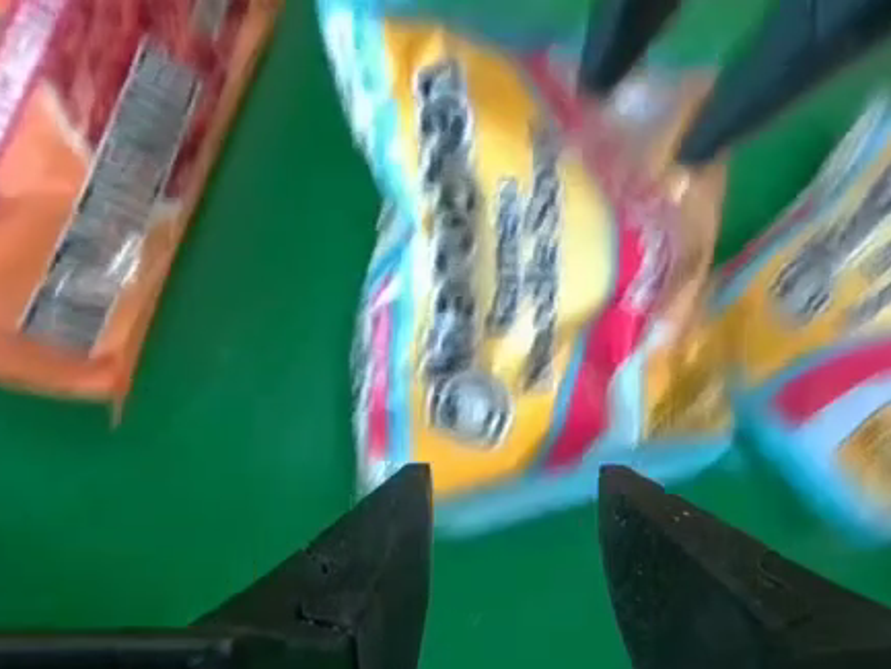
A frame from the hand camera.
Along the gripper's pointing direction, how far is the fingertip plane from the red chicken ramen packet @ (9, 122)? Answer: 1.8in
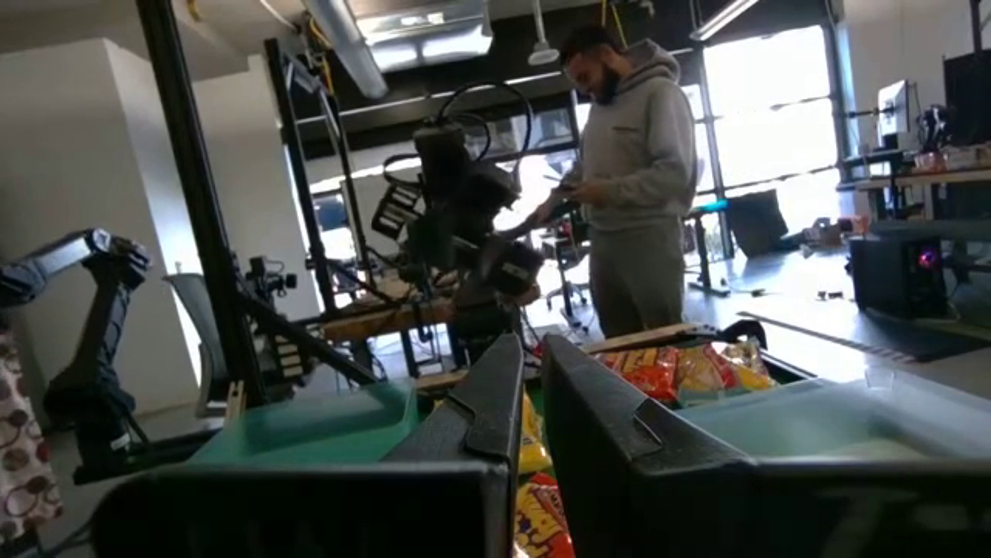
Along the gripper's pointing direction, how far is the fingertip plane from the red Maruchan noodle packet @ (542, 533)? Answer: 6.9in
